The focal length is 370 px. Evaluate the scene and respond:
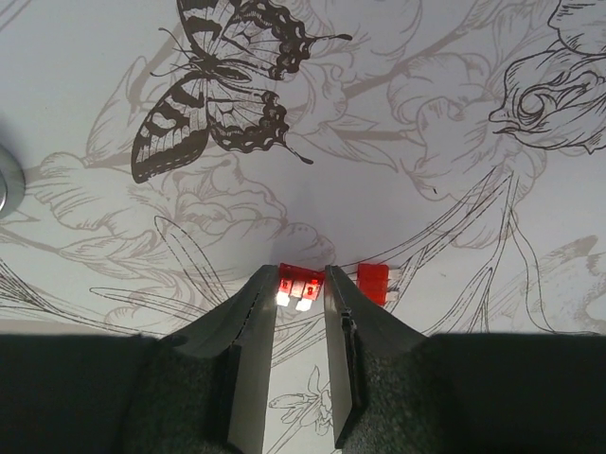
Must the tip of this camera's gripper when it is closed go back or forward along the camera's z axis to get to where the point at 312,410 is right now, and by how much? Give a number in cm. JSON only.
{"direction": "forward", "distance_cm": 2.4}

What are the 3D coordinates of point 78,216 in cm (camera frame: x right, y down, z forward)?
(-8.7, -0.5, 14.1)

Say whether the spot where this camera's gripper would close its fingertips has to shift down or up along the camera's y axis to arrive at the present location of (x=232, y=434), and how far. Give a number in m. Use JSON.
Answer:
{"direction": "down", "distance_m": 0.021}

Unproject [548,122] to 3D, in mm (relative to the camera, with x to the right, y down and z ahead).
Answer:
(94, -41, 143)

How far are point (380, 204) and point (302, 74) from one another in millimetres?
57

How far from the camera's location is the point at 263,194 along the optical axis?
0.143m

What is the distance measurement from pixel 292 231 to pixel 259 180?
24 mm

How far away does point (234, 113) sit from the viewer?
5.28 inches

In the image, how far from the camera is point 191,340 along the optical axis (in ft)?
0.242

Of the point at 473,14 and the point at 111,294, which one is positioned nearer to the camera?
the point at 473,14

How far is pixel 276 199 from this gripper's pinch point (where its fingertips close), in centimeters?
3.1

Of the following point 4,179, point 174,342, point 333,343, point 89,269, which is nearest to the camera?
point 174,342

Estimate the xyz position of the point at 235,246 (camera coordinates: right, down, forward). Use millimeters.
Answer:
(-28, 7, 148)

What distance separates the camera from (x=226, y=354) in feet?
0.201

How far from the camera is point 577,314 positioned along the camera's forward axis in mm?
168

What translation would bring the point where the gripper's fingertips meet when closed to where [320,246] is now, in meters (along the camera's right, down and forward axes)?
(0.011, -0.011, 0.002)

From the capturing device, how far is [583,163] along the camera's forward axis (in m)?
0.148

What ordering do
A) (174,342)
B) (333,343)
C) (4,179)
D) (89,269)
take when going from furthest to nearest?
(89,269)
(4,179)
(333,343)
(174,342)

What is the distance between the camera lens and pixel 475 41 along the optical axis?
13.3 cm

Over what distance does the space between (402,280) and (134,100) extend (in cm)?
12.5

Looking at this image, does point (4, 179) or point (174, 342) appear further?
point (4, 179)

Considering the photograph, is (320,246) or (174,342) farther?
(320,246)

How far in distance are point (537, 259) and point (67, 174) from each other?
0.630ft

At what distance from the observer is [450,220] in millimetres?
151

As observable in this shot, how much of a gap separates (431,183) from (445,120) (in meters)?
0.024

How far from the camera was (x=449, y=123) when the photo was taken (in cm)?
14.0

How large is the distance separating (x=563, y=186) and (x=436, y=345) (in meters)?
0.151
